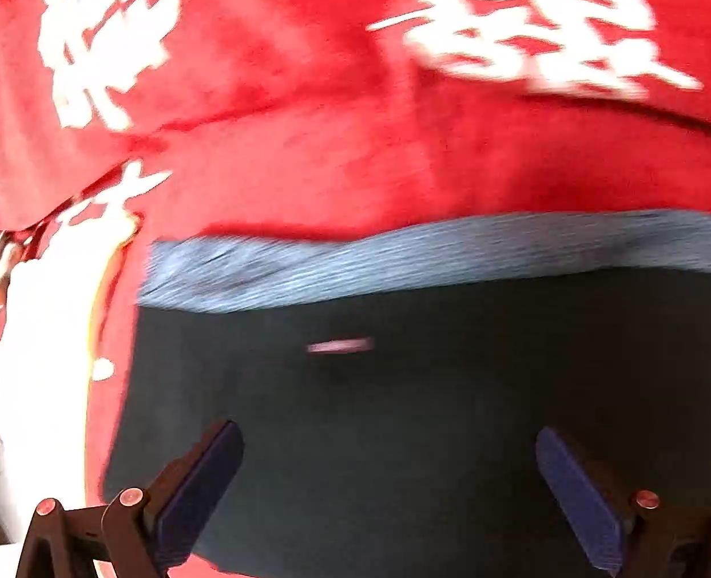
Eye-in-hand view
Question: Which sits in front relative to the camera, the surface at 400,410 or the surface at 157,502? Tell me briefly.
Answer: The surface at 157,502.

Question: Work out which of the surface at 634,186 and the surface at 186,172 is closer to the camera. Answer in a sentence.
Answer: The surface at 634,186 is closer.

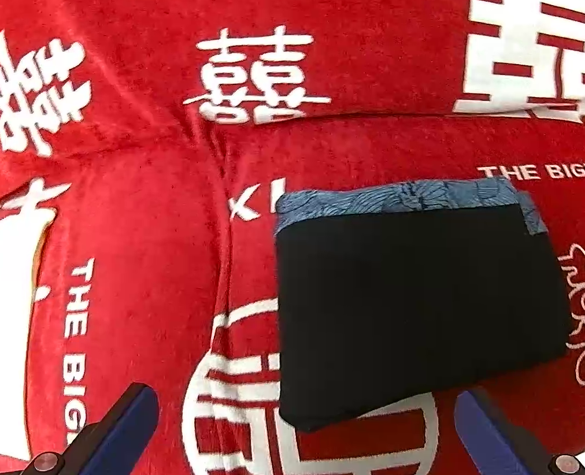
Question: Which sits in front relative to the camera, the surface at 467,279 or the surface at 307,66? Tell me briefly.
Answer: The surface at 467,279.

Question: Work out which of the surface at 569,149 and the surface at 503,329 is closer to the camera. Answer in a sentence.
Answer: The surface at 503,329 is closer.

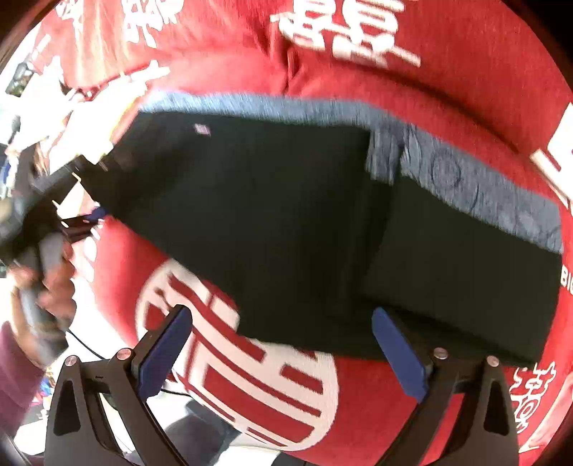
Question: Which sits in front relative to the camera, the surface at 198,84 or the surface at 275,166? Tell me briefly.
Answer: The surface at 275,166.

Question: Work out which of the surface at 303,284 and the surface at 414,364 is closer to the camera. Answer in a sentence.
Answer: The surface at 414,364 is closer.

